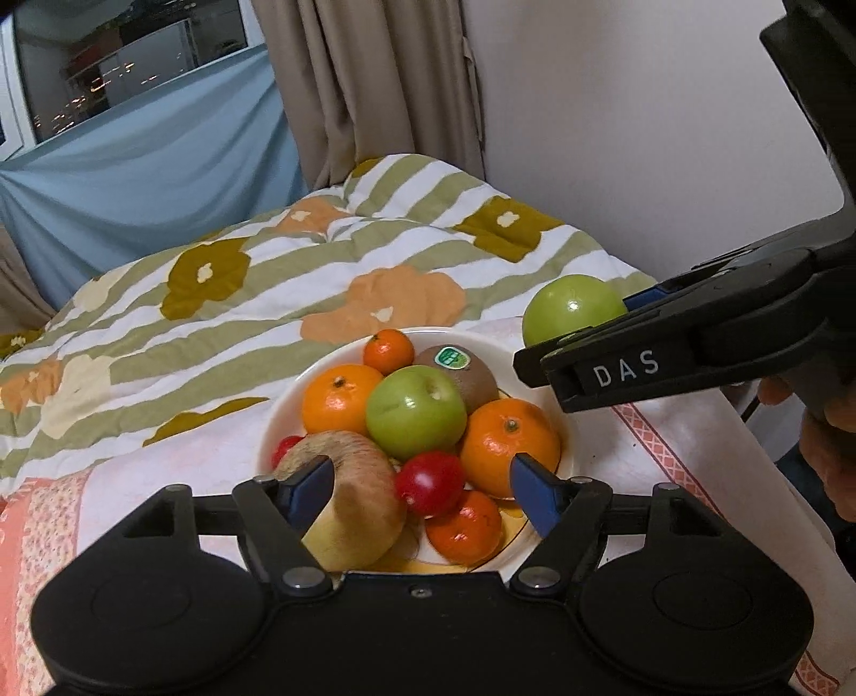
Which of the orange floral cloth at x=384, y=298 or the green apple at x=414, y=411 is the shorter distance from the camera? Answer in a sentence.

The orange floral cloth at x=384, y=298 and the green apple at x=414, y=411 differ in depth, and the closer of them is the green apple.

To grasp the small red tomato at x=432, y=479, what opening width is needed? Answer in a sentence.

To grasp the small red tomato at x=432, y=479, the gripper must open about 34 mm.

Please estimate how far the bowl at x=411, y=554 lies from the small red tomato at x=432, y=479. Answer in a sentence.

Between the bowl at x=411, y=554 and the small red tomato at x=432, y=479, the distance is 59 mm.

